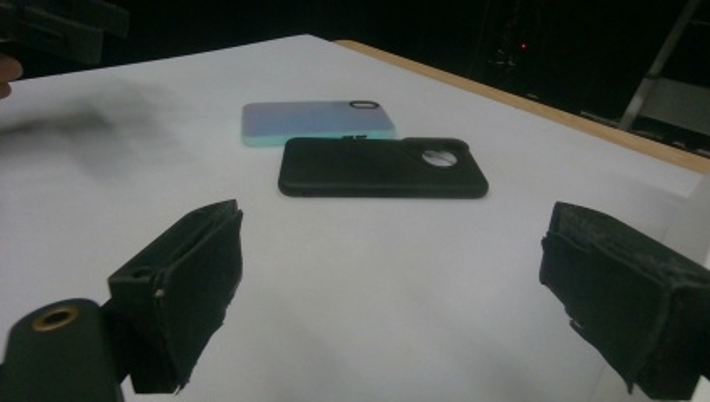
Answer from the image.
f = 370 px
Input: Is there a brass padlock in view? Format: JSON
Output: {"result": false}
Input: Point to a black case, then give the depth in inches. Format: JSON
Output: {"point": [380, 168], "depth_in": 11.5}
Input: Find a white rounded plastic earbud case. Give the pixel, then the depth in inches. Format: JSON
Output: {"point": null, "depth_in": null}
Input: Find the distance between point [550, 206] and the camera. (Unit: inches) Format: JSON
Output: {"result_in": 11.1}
